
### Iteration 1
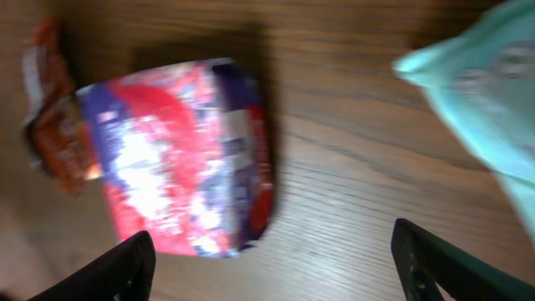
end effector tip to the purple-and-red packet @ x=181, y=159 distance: 0.087 m
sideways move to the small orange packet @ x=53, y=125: left by 0.186 m

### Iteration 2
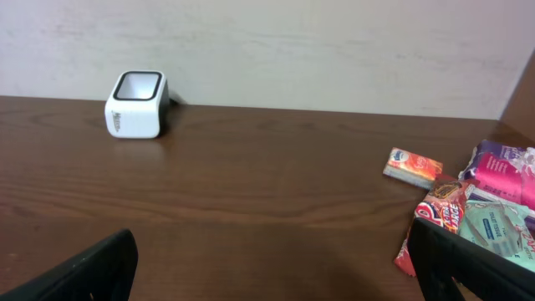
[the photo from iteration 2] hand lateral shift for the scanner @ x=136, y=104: left by 0.207 m
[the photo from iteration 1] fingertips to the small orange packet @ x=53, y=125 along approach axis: 0.150 m
